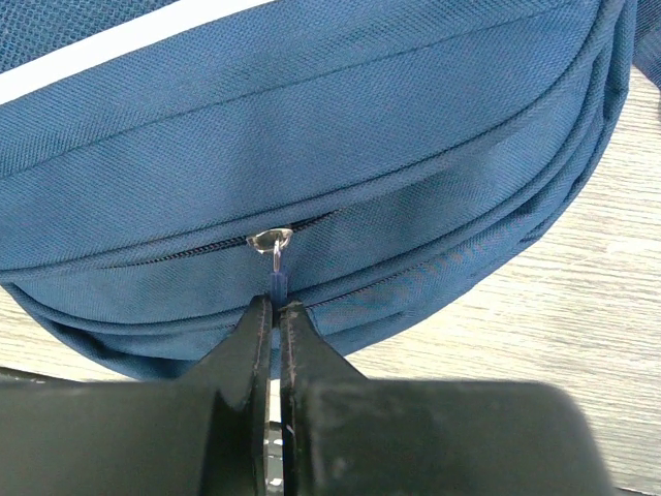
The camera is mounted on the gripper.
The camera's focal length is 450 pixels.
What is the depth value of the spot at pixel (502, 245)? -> The camera is 16.6 centimeters from the spot at pixel (502, 245).
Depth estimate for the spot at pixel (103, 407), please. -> It's roughly 3.1 centimeters from the lens.
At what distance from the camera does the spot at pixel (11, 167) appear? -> Its depth is about 12.2 centimeters.
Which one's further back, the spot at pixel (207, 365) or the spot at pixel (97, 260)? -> My answer is the spot at pixel (97, 260).
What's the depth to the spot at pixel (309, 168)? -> 12.3 centimeters, roughly.
